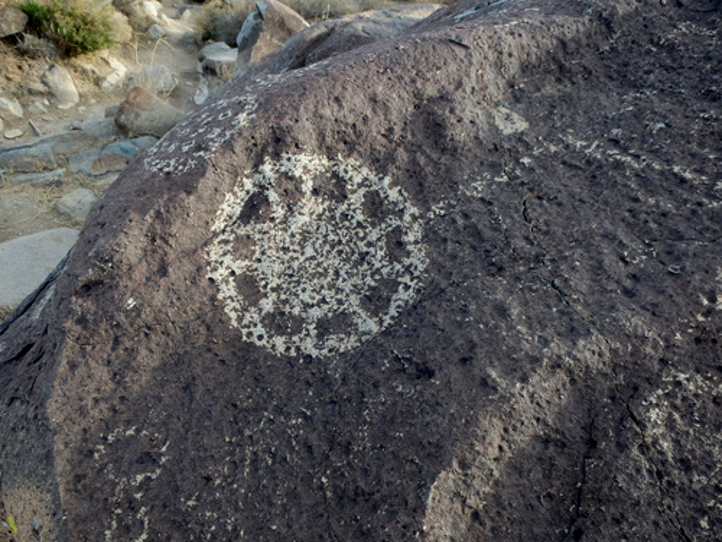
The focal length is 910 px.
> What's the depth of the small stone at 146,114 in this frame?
Roughly 490.7 cm
